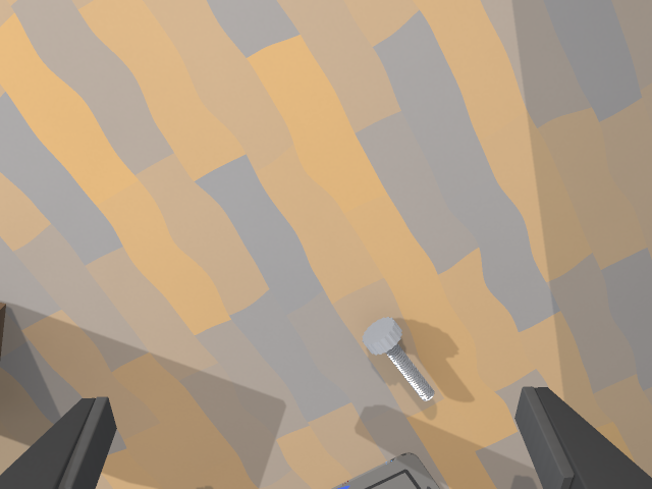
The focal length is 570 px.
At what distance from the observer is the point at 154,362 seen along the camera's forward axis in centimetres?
14.8

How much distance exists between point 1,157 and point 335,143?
0.075 metres

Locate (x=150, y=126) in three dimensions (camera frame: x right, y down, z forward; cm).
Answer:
(-3.9, -2.6, 12.6)

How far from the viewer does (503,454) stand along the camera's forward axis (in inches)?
6.38

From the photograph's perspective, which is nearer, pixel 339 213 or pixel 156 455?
pixel 339 213

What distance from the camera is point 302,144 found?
128mm

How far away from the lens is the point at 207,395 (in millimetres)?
152

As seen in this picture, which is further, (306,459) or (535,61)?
(306,459)

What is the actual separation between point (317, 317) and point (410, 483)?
60 millimetres

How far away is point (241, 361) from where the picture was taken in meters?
0.148

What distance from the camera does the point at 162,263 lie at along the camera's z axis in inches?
5.42

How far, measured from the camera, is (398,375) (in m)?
0.151

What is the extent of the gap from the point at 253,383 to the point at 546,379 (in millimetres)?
79

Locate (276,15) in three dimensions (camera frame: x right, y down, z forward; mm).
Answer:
(-10, -47, 118)

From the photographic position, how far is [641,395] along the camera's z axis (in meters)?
0.155

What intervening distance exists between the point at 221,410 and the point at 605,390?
0.343 feet
